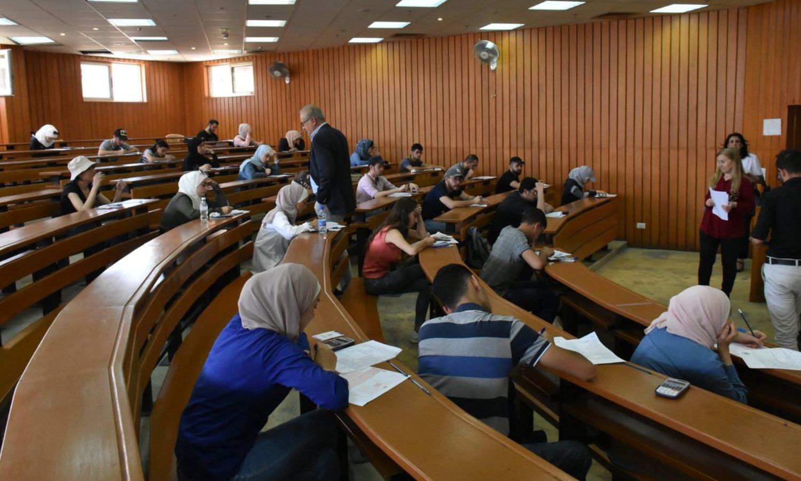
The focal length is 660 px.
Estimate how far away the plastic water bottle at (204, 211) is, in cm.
535.9
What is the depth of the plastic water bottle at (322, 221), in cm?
533.2
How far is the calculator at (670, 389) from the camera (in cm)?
239.3
